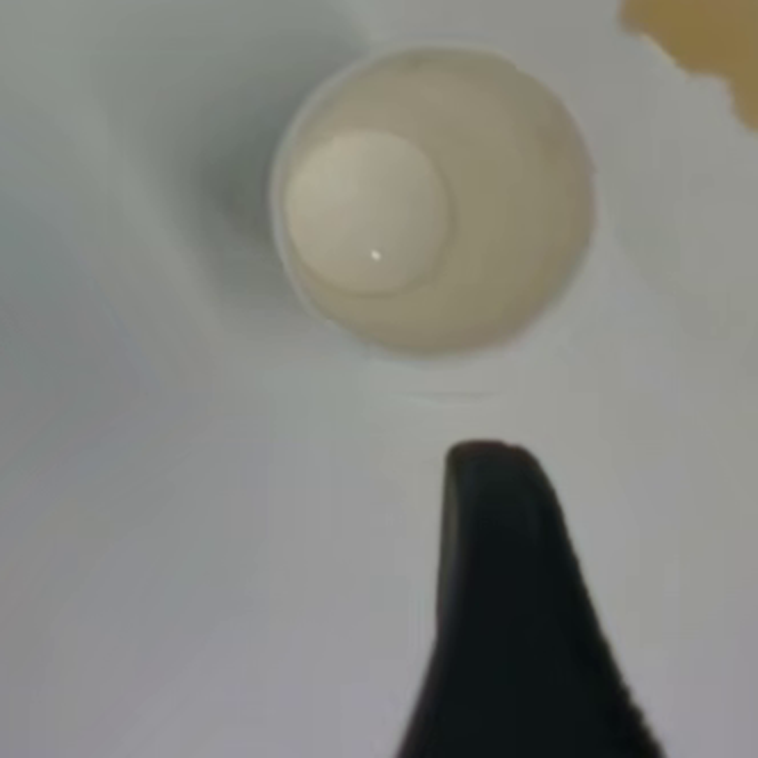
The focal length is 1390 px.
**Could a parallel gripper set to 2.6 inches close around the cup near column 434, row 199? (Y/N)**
N

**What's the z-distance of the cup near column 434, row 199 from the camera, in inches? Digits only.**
19.5

